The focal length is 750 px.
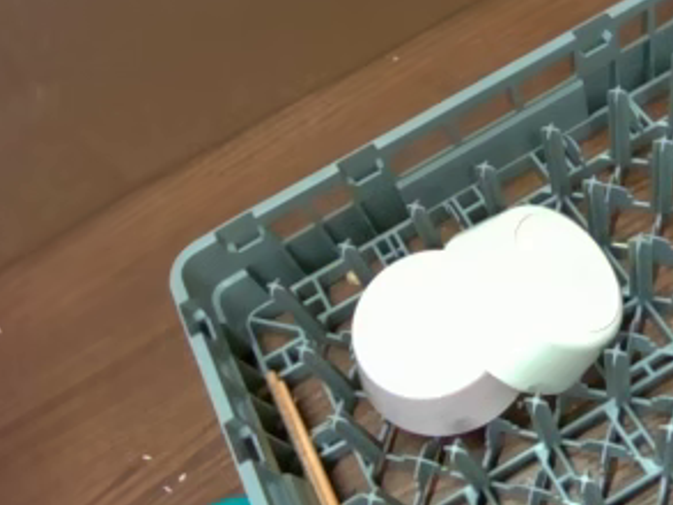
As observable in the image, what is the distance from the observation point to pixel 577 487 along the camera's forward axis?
44.3 centimetres

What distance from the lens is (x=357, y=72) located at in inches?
28.04

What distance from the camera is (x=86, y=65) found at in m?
0.627

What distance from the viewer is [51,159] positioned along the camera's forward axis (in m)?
0.679

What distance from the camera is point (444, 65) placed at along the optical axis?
2.231 ft

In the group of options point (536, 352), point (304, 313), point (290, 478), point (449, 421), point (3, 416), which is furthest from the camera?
point (3, 416)

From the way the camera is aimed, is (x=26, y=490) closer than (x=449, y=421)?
No

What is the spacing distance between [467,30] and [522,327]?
0.377 metres

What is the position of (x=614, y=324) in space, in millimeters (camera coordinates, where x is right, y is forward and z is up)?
(163, 416, -42)

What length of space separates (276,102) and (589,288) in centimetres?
38.5

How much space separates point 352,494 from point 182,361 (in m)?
0.189

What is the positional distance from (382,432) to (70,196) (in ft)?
1.237

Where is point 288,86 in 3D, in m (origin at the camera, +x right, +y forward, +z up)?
(-0.040, 0.705, 0.151)

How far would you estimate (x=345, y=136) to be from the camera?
2.222 feet

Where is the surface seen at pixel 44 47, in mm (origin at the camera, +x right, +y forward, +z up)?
(-211, 606, 151)

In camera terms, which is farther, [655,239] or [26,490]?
[26,490]

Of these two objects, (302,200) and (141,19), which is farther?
(141,19)

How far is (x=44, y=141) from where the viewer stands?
66.3 centimetres

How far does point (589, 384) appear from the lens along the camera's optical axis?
1.550 feet

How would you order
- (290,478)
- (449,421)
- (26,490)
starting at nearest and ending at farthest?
(449,421) → (290,478) → (26,490)

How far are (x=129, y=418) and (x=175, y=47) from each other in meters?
0.297

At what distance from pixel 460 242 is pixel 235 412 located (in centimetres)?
17.0

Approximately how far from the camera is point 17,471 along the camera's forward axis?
0.619m
